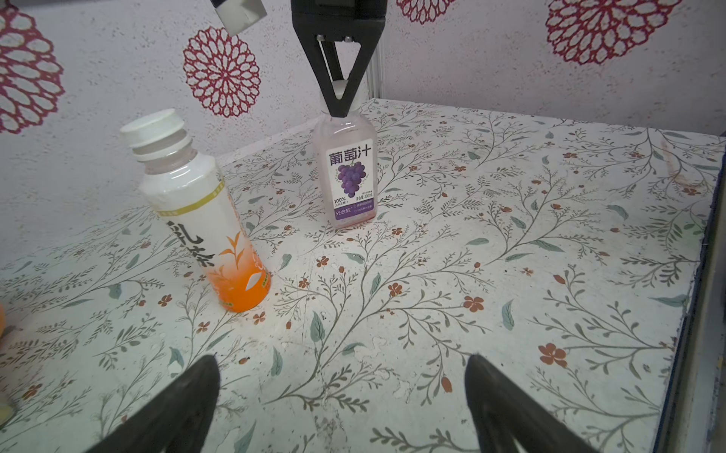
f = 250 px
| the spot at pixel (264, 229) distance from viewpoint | 382 mm. |
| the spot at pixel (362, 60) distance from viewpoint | 206 mm. |
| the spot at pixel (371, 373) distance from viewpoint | 210 mm. |
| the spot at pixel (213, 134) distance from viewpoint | 606 mm. |
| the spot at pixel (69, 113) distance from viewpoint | 445 mm. |
